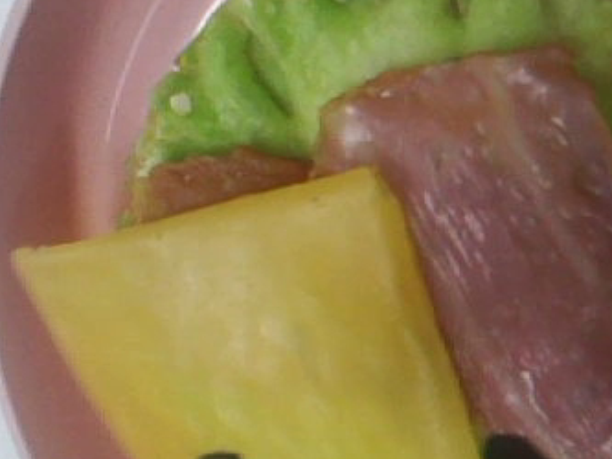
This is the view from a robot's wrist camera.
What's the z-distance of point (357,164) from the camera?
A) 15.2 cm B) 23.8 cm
A) 15.2 cm

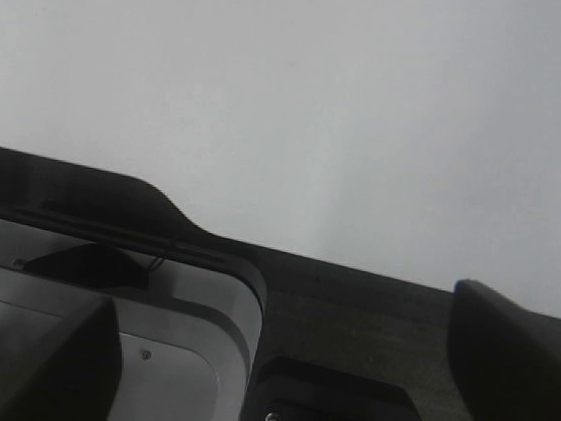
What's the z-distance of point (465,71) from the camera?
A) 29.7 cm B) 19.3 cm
A) 29.7 cm

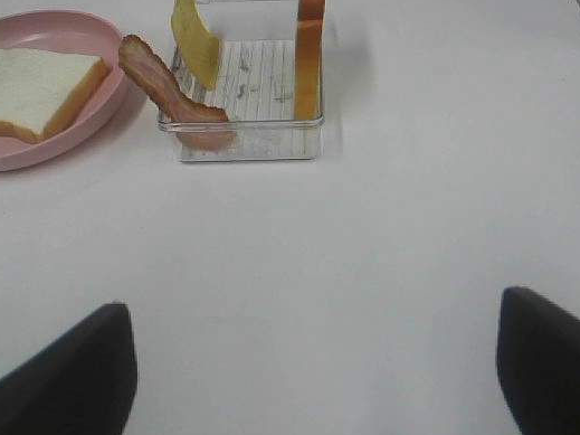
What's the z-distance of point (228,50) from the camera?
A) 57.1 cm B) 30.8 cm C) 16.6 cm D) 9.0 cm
A) 57.1 cm

